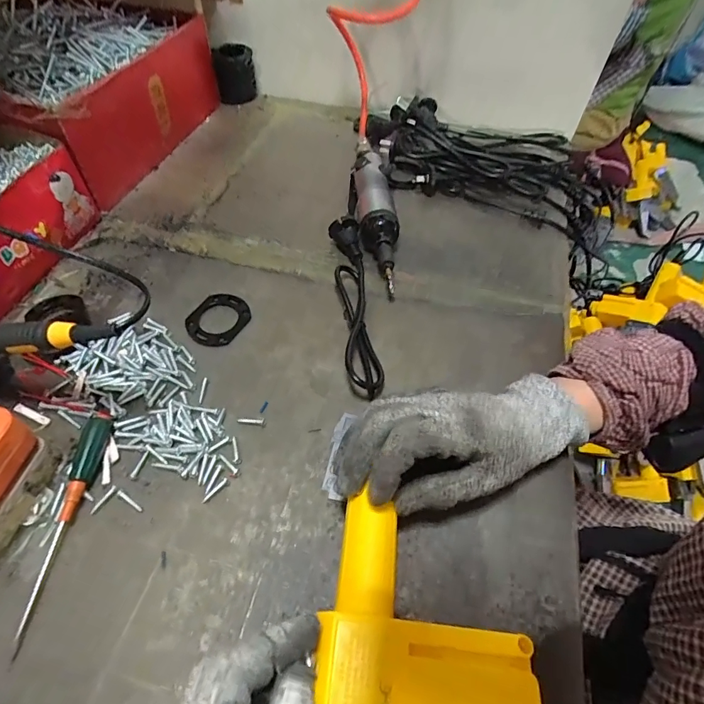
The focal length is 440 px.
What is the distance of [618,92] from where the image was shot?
0.942 meters

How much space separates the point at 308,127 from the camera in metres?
0.668

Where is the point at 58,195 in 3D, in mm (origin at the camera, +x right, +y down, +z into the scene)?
(-286, -152, 430)

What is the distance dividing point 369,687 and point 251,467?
0.531ft

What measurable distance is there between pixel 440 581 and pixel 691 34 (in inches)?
102.46

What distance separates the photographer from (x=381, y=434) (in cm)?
27.1

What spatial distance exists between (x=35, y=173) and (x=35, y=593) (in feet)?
1.171

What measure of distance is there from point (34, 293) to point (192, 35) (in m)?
0.410

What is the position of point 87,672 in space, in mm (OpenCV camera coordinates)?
(-151, 183, 252)

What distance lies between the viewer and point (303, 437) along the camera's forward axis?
344 millimetres

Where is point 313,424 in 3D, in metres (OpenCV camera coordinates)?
(-0.031, 0.058, 0.351)

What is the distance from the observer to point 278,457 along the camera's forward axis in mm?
333

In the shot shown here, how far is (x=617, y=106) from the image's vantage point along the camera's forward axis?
97.1 centimetres

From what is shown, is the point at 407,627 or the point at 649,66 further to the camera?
the point at 649,66

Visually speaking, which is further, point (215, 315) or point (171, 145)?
point (171, 145)

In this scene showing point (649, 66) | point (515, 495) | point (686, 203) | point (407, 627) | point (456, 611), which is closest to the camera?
point (407, 627)

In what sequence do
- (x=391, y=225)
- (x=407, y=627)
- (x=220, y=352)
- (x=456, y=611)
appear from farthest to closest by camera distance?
(x=391, y=225), (x=220, y=352), (x=456, y=611), (x=407, y=627)

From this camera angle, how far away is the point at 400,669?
0.216 metres

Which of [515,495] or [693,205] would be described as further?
[693,205]

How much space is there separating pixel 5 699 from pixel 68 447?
5.94 inches

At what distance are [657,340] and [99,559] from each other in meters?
0.434

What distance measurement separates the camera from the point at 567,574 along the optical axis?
0.286 m

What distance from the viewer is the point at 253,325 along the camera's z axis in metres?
0.407
